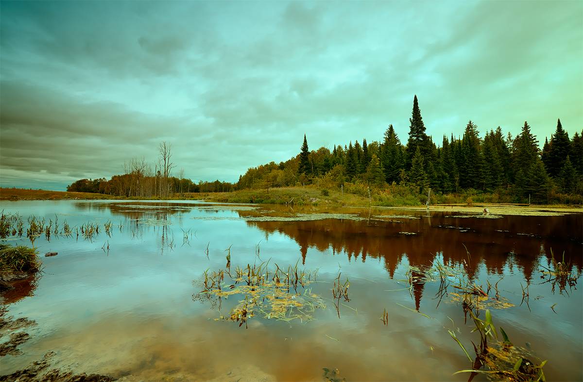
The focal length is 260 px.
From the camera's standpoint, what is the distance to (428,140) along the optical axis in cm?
5741

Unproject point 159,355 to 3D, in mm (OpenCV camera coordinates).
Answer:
(-1785, 2221, 3455)

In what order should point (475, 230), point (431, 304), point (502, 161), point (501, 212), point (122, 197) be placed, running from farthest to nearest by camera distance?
point (122, 197) > point (502, 161) > point (501, 212) > point (475, 230) > point (431, 304)

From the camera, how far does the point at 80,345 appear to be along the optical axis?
12.0ft

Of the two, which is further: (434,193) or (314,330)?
(434,193)

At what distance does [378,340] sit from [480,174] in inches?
2373

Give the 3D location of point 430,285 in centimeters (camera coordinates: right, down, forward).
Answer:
(346, 236, 638)

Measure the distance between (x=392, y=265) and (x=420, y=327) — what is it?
391 cm

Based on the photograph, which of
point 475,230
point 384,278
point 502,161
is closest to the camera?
point 384,278

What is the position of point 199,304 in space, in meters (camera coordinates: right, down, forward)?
(-1.86, 2.29, 5.19)

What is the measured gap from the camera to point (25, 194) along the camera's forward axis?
5372 centimetres

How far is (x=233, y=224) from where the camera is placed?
17.7m

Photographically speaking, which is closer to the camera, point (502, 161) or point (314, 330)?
point (314, 330)

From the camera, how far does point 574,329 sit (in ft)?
14.4

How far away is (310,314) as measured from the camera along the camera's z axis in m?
4.78

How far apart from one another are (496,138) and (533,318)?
2992 inches

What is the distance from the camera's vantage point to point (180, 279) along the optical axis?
22.0 feet

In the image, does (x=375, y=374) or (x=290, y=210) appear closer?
(x=375, y=374)

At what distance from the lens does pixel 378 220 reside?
2014 centimetres

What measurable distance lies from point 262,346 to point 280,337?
35 centimetres

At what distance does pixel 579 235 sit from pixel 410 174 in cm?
3723

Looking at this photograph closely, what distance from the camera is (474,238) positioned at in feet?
41.0

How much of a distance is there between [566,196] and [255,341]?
49.6 meters
